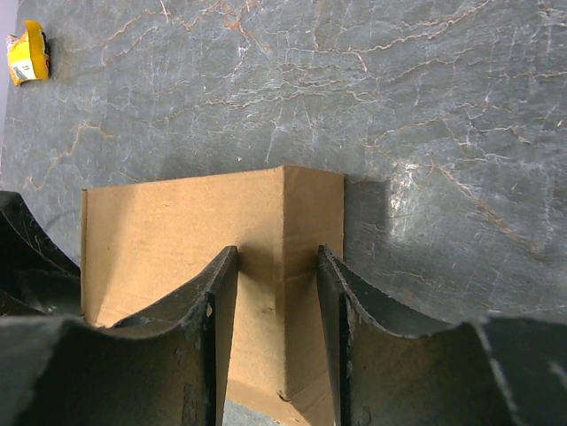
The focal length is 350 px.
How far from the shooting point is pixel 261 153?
209 mm

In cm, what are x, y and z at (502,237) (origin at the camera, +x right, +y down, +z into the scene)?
(8.6, 0.9, 13.3)

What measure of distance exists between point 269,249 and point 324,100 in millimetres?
90

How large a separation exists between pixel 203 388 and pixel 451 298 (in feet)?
0.36

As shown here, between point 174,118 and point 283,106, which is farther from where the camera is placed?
point 174,118

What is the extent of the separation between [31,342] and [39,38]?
19.68 inches

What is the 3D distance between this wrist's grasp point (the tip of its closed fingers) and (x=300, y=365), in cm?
4.6

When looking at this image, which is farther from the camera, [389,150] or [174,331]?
[389,150]

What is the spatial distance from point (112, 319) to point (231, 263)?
0.438ft

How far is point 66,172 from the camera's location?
0.39m

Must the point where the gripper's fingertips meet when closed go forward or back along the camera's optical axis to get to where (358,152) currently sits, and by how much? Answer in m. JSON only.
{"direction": "forward", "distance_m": 0.021}

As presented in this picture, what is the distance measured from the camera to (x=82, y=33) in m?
0.36

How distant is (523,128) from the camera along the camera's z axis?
0.423 feet

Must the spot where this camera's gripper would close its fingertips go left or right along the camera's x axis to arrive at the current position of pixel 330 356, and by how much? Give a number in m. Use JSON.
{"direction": "right", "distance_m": 0.019}

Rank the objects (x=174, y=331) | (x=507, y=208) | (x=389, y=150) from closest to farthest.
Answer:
(x=174, y=331) → (x=507, y=208) → (x=389, y=150)

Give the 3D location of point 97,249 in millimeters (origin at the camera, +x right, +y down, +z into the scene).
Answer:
(-122, 24, 228)

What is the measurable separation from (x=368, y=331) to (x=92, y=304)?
225mm

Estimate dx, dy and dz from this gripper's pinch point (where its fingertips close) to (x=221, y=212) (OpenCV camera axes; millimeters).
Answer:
(-25, -19, 6)

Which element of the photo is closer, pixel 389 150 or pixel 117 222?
pixel 389 150

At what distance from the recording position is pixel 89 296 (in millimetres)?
237

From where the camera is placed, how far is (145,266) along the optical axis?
7.61 inches

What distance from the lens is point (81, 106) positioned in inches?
14.39

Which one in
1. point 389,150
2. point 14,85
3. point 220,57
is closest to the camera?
point 389,150

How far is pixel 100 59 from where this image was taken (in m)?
0.34

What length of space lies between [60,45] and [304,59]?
1.177 ft

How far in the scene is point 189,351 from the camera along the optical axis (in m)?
0.07

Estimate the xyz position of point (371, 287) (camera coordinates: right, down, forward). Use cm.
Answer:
(2.5, 2.1, 9.8)
